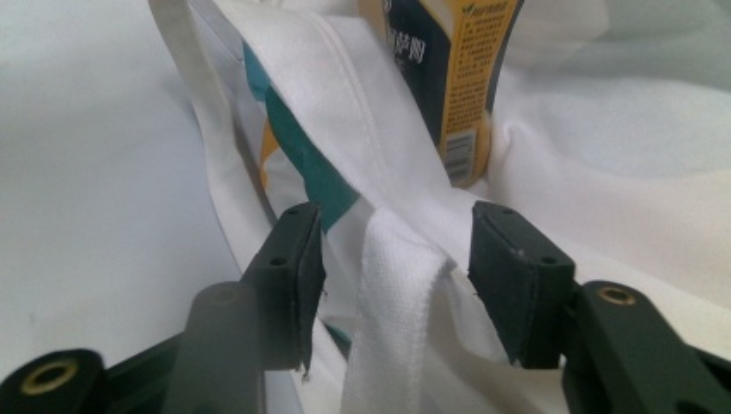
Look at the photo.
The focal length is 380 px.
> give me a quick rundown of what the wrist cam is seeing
Two dark gripper fingers are on either side of a fold of white fabric, which looks like part of a cloth bag with a teal and orange print. A printed package with a barcode sits behind it among more white cloth.
> How far from the camera would you say point x=583, y=249 is? Use inches. Return JSON.
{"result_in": 5.9}
> Which is nearer to us in this shot, point x=352, y=125 or point x=626, y=125? Return JSON.
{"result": "point x=352, y=125"}
> does point x=680, y=275 sit further than 4 inches away from the lens
Return JSON.
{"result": true}
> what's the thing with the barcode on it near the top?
It's a small carton or box with dark and yellow-orange sides and printed text.
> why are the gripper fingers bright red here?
They're not red, they're black/dark grey.
> Assess if the spot near x=392, y=301 is at a larger distance from the camera than point x=38, y=347. Return JSON.
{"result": false}
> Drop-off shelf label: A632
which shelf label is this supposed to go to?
Shelf label A632.
